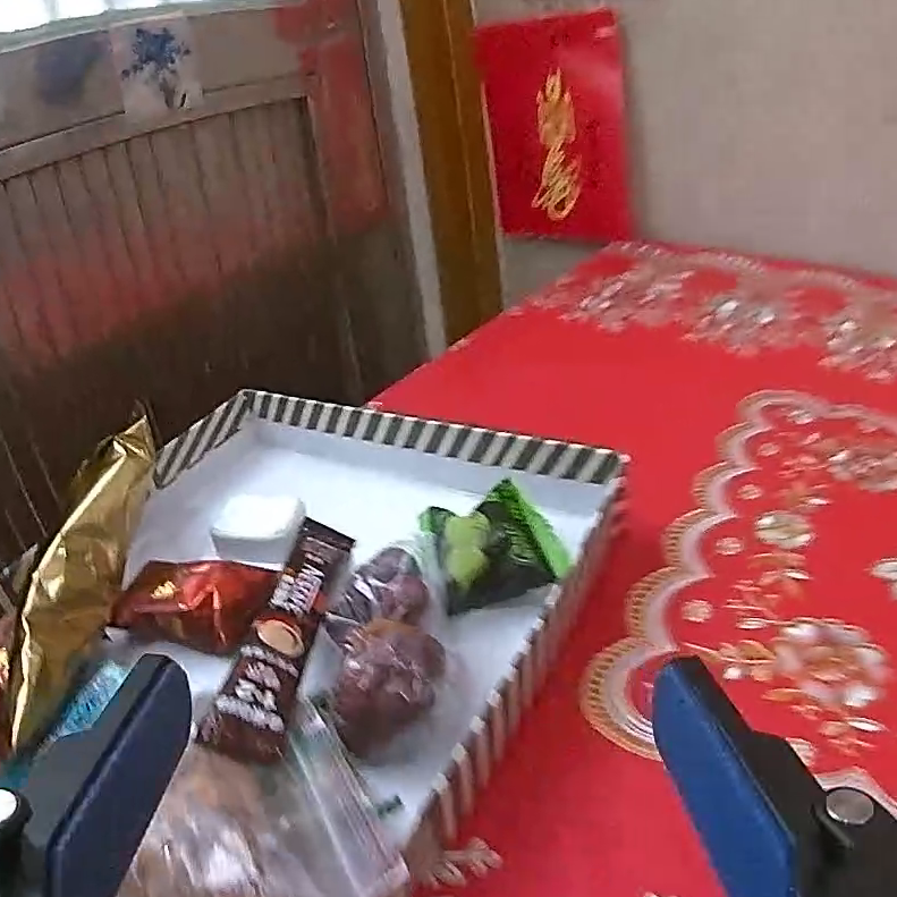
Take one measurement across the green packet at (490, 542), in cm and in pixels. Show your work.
Actual size ≈ 3.8 cm
Edges: (475, 507), (515, 598)
Size in pixels = sqrt((515 - 475)^2 + (598 - 507)^2) = 99 px
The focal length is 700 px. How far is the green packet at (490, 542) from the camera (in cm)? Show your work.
Depth = focal length * actual size / size in pixels = 700 * 3.8 / 99 = 26.9 cm
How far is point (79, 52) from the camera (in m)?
0.40
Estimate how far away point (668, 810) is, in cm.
19.0
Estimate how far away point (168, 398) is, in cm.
56.2
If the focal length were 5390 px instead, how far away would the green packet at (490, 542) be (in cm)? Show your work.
Depth = focal length * actual size / size in pixels = 5390 * 3.8 / 99 = 206.9 cm
